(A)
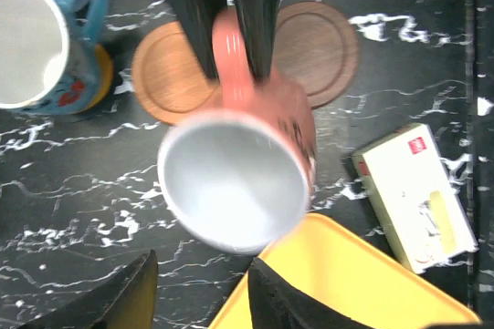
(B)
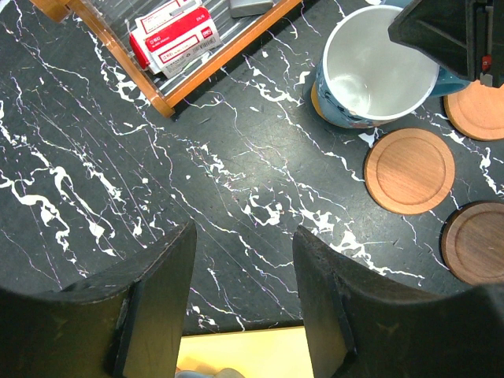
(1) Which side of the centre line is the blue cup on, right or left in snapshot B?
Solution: right
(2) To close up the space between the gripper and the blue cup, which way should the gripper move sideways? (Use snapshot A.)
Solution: left
